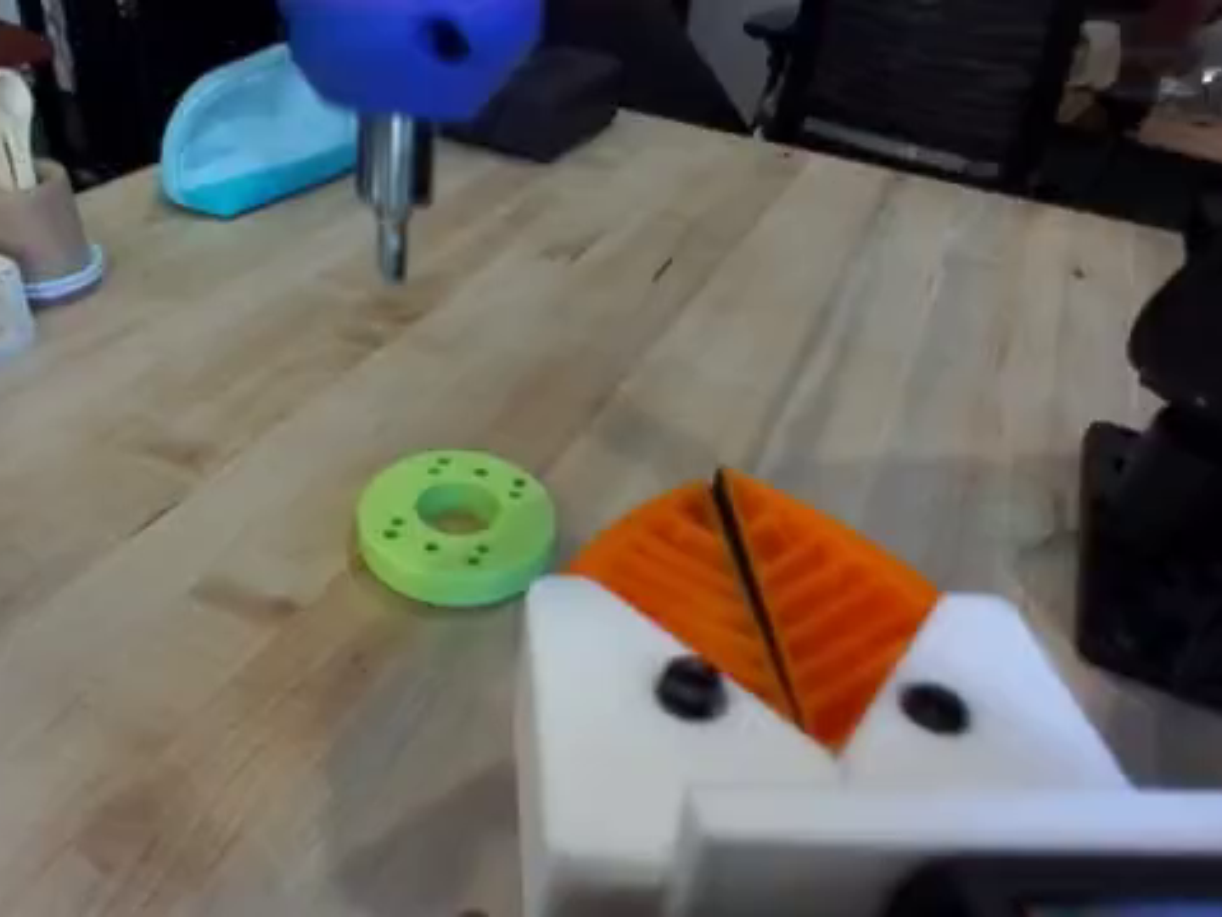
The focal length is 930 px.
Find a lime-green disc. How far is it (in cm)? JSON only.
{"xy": [456, 513], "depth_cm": 43.1}
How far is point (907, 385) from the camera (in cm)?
55.8
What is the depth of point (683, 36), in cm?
173.7
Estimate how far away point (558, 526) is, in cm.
43.7
